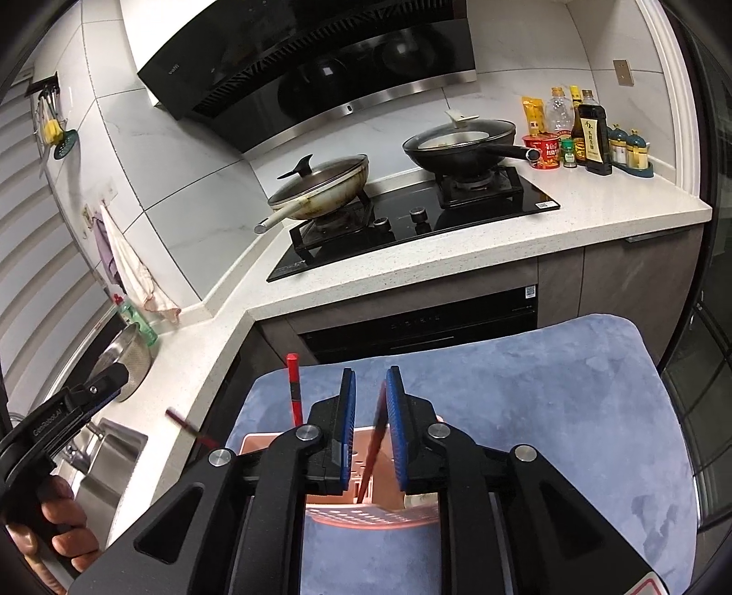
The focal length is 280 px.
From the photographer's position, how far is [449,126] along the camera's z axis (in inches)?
27.69

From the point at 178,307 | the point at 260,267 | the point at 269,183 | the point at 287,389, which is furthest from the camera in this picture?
the point at 269,183

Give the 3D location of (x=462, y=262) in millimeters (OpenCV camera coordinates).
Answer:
(179, -87, 512)

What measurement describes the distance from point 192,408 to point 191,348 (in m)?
0.232

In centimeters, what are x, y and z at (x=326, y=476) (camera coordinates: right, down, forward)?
(-1.0, 4.3, 6.3)

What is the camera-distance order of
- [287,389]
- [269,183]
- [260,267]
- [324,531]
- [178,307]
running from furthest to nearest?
[269,183] > [260,267] > [178,307] > [287,389] > [324,531]

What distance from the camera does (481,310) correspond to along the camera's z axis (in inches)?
23.55

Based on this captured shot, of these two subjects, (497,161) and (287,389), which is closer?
(287,389)

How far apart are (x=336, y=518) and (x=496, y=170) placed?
0.821 m

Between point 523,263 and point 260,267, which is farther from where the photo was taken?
point 260,267

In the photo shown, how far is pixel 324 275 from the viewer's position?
637mm

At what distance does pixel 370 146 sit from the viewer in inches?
35.59

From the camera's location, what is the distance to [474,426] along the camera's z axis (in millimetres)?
307

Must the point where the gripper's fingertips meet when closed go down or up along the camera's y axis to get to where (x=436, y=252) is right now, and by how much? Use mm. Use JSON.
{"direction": "up", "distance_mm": 145}

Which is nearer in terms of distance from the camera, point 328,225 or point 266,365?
point 266,365

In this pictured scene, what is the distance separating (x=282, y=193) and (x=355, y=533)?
79.8 cm

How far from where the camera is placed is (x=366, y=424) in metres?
0.367

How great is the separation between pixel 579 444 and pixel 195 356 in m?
0.737

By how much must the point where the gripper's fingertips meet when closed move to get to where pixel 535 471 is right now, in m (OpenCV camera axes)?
(0.040, 0.004, -0.077)

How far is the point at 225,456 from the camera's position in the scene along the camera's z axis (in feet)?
0.201

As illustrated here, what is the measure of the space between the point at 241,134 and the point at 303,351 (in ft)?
2.571

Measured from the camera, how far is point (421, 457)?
0.069 meters

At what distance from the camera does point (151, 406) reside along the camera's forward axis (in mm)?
488

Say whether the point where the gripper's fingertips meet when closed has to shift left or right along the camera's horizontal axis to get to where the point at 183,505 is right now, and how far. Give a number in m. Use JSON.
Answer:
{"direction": "left", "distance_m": 0.044}

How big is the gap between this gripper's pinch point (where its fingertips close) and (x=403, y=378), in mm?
289

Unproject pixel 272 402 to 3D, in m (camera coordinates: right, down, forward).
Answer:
(-0.167, 0.167, 0.461)

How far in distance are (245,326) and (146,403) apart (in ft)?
1.106
